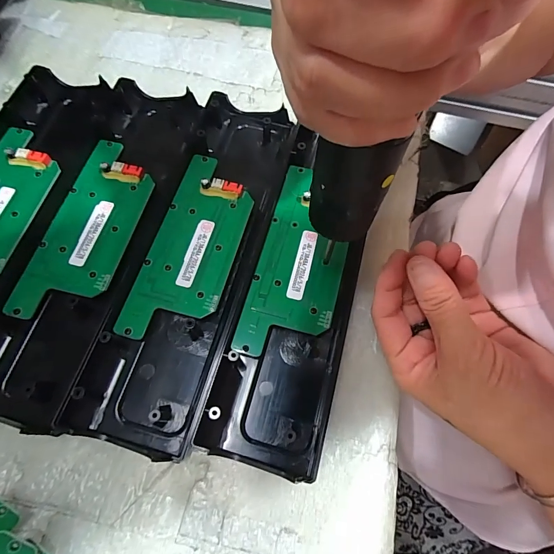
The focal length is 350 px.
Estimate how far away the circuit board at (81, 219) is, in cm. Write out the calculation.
Opposite edges: (120, 143), (20, 319)
Actual size ~ 13.3 cm
Size in the image = sqrt((120 - 20)**2 + (319 - 143)**2) = 202 px
Depth = focal length * actual size / size in the image = 350 * 13.3 / 202 = 23.0 cm
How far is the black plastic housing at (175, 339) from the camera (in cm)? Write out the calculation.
Opposite edges: (247, 112), (120, 446)
Actual size ~ 23.9 cm
Size in the image = sqrt((247 - 120)**2 + (446 - 112)**2) = 357 px
Depth = focal length * actual size / size in the image = 350 * 23.9 / 357 = 23.4 cm
